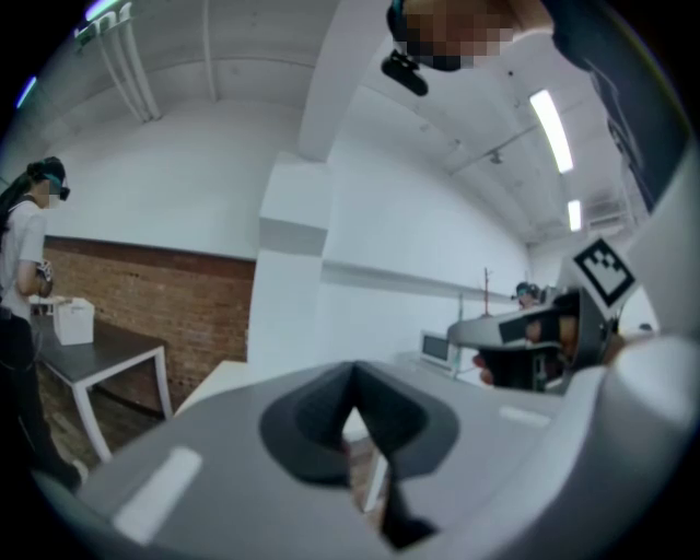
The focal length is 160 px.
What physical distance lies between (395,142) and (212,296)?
95.03 inches

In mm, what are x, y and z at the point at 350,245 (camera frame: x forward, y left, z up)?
(1188, 3, 240)

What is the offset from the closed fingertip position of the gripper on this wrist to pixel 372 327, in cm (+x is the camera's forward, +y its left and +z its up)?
(121.8, -17.1, -35.8)

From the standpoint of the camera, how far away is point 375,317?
135.2 centimetres

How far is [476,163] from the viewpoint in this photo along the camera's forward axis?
5.306ft

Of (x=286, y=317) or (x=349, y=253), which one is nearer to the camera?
(x=286, y=317)

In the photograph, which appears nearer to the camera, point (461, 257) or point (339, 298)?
point (339, 298)

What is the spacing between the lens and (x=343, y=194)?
124.0 cm

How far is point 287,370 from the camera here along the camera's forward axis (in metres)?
0.846

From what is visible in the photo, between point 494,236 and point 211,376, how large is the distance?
12.256 feet

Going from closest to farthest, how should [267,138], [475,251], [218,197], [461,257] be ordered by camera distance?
[218,197] < [267,138] < [461,257] < [475,251]

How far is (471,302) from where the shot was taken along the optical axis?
191.0 centimetres

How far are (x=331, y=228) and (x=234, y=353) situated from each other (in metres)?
1.129

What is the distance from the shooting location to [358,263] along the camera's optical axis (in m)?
1.189

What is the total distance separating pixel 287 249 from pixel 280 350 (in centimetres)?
61.7

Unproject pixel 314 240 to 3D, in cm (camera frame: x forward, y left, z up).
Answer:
(97.0, 22.1, 23.2)

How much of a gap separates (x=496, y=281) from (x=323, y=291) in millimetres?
2539

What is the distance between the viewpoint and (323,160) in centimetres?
98.0

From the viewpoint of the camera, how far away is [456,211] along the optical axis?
183.6 cm

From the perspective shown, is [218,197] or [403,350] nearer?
[218,197]

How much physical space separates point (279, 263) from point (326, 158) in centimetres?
77.3

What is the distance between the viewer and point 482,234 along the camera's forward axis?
2046 mm

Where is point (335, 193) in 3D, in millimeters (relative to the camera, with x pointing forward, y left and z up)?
(1211, 124, 674)

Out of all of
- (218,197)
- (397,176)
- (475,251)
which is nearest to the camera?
(218,197)

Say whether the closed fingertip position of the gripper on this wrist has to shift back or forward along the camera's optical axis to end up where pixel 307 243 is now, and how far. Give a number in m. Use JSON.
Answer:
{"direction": "forward", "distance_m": 0.867}

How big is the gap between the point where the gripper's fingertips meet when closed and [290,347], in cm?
96.4

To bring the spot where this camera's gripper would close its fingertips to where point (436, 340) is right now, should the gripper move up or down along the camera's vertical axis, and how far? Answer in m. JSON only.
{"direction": "down", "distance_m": 0.416}
